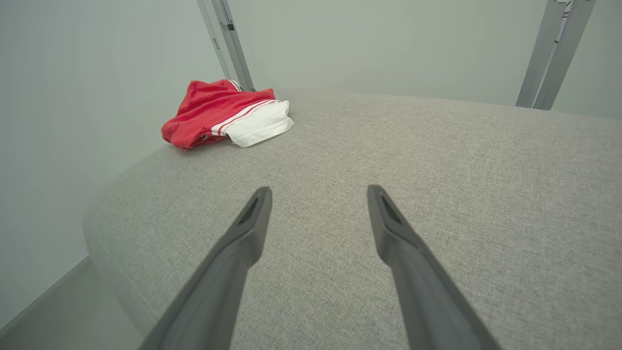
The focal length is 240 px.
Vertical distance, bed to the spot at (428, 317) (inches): 4.3
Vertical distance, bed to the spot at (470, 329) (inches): 4.4
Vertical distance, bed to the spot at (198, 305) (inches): 5.0
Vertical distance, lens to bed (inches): 7.2
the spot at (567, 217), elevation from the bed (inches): 0.0
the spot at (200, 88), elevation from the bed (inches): 2.7
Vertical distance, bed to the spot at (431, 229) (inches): 0.0
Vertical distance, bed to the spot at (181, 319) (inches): 5.0
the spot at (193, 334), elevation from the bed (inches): 5.0
